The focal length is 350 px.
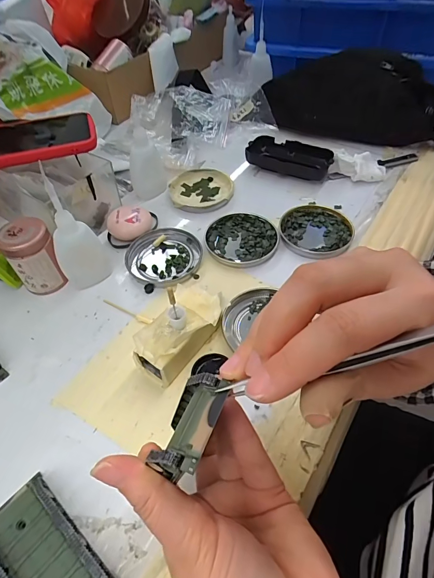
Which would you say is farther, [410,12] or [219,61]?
[219,61]

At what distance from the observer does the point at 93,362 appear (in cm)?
30.6

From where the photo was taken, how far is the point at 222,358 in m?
0.298

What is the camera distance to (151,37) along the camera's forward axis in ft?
1.893

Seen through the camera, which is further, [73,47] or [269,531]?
[73,47]

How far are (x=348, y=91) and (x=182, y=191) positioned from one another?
0.821 feet

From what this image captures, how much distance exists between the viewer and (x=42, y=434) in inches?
10.61

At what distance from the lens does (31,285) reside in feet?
1.128

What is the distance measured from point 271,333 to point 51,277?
0.275 meters

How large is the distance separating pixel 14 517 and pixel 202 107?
20.88 inches

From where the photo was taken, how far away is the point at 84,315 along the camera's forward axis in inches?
13.29

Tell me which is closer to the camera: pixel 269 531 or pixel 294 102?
pixel 269 531

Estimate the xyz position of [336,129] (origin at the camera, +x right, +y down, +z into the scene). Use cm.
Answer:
(17.5, -23.5, 52.0)

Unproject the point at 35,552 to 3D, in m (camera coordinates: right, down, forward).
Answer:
(-0.109, 0.158, 0.213)

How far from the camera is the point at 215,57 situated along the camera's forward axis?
0.723 meters

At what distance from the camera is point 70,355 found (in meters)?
0.312

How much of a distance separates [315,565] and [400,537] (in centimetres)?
16.5

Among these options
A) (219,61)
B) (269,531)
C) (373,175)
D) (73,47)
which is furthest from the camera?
(219,61)

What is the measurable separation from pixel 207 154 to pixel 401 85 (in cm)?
26.5

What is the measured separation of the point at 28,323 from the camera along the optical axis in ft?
1.100

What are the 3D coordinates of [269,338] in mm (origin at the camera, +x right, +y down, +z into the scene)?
(21, 20, 145)

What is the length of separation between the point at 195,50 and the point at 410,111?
44.2 centimetres

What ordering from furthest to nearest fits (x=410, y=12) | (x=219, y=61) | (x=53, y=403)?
(x=219, y=61), (x=410, y=12), (x=53, y=403)
